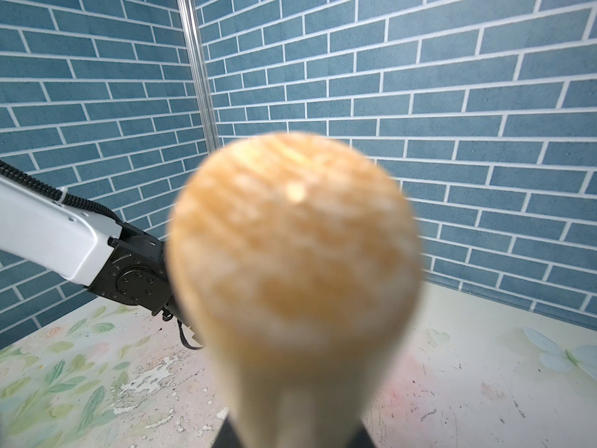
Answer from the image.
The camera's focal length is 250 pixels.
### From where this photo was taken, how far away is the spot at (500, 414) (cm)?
35.7 centimetres

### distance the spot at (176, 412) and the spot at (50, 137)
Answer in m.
0.615 metres

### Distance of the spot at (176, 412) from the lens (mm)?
367 millimetres

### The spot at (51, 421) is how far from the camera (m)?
0.359 metres

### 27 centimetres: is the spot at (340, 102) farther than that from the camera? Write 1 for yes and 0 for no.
1

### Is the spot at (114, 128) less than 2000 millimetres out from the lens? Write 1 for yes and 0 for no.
1

